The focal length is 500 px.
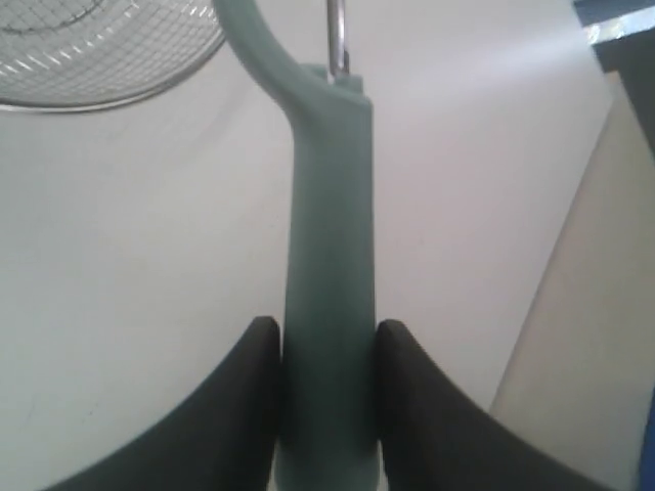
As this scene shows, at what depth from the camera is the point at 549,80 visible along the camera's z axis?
51.1 cm

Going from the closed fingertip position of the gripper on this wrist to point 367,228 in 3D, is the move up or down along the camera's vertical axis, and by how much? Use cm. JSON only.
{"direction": "up", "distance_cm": 3.1}

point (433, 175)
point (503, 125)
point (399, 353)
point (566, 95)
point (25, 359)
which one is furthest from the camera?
point (566, 95)

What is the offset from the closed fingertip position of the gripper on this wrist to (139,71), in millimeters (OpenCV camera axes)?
(-84, -101, 110)

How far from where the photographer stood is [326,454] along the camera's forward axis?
99 millimetres

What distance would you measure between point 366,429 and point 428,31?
1.196ft

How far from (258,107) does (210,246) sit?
0.294 ft

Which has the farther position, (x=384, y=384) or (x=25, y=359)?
(x=25, y=359)

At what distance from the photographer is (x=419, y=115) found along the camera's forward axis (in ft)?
1.30

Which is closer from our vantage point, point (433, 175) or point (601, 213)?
point (433, 175)

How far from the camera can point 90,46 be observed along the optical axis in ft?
0.82

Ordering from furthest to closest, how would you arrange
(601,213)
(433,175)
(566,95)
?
(601,213) → (566,95) → (433,175)

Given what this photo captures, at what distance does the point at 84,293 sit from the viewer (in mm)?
248

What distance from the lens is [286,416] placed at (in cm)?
10.4

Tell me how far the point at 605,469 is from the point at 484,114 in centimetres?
44.3

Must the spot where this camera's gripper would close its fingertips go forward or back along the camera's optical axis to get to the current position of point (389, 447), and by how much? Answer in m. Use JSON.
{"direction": "back", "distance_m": 0.022}

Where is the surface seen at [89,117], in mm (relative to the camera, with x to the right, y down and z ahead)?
(-117, -53, 251)

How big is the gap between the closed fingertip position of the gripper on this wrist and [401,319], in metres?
0.27

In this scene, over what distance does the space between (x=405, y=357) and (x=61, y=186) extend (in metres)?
0.21

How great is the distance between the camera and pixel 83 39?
248mm

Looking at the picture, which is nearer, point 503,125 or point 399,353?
point 399,353

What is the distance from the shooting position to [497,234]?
458 mm

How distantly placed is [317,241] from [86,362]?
19.1cm

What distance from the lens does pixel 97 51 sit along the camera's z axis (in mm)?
249

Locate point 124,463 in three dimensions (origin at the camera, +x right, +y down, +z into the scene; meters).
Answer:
(-0.025, 0.030, 0.064)

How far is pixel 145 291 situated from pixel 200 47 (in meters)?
0.13

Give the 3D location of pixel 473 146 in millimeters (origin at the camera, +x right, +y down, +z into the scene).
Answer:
(126, -67, 436)
